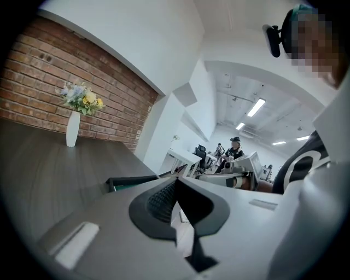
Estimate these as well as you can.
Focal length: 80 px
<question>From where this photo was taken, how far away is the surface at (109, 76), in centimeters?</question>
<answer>44.3 centimeters</answer>
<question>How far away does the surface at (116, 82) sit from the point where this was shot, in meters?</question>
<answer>0.508 meters</answer>
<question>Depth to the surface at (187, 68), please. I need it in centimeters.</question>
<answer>77.0 centimeters</answer>
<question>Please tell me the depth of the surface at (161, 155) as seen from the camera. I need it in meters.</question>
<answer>1.132 meters</answer>
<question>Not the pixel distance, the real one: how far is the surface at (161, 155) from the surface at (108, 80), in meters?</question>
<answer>1.023 meters</answer>
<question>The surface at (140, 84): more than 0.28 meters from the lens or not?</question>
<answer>Yes</answer>
